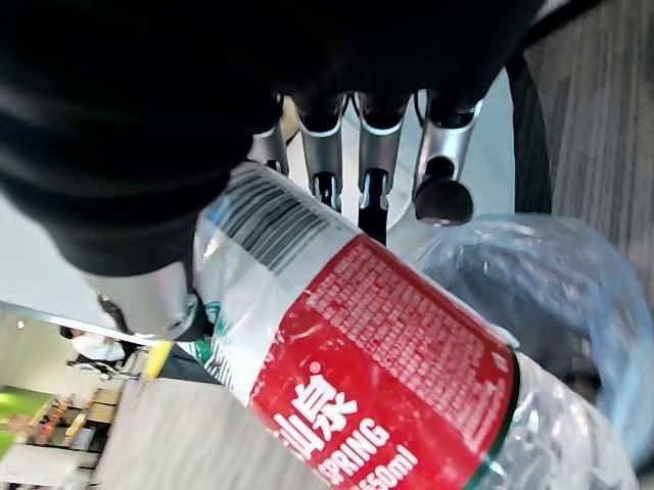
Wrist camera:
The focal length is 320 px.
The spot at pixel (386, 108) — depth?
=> about 4.4in
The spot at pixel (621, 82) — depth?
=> about 19.5in
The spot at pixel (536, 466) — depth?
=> about 2.9in
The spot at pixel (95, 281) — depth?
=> about 2.5in
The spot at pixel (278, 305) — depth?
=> about 3.1in
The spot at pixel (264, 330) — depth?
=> about 3.2in
